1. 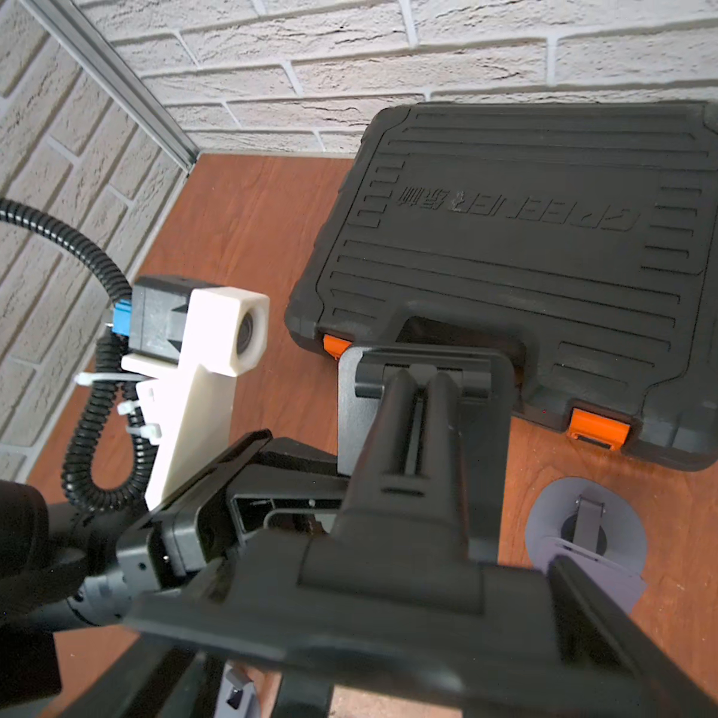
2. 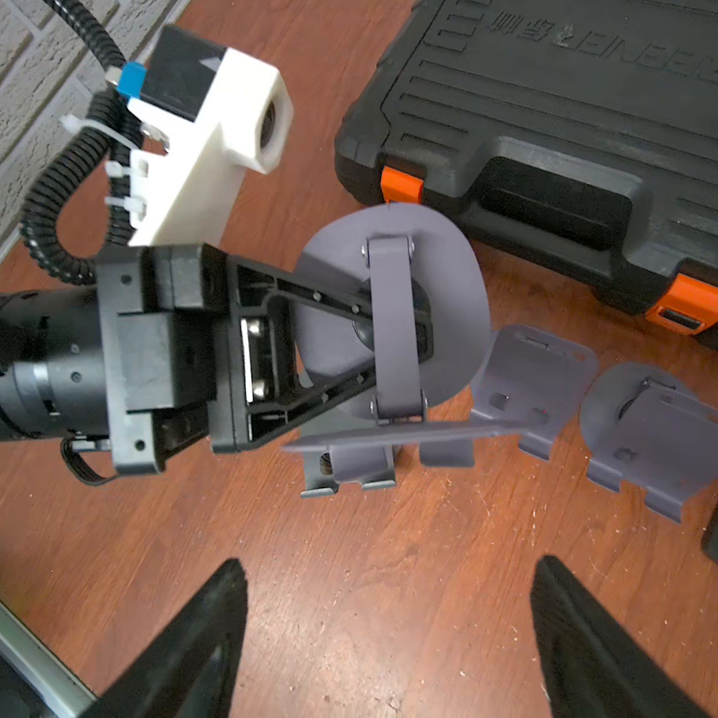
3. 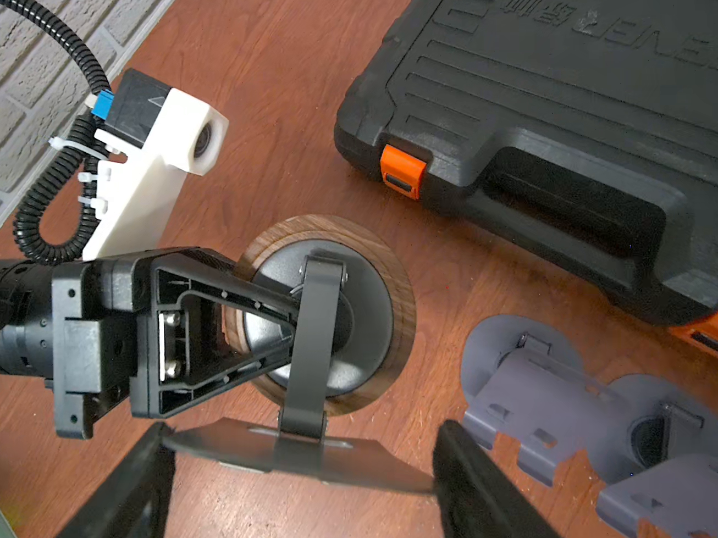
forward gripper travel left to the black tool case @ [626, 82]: 21.4 centimetres
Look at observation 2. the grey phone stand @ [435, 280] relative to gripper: 1.6 centimetres to the right, 3.8 centimetres up and 9.9 centimetres forward
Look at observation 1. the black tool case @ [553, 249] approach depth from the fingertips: 26.6 centimetres
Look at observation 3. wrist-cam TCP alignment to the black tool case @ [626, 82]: 22.2 centimetres to the right and 6.0 centimetres up
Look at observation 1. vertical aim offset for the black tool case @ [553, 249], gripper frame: 1.2 centimetres up
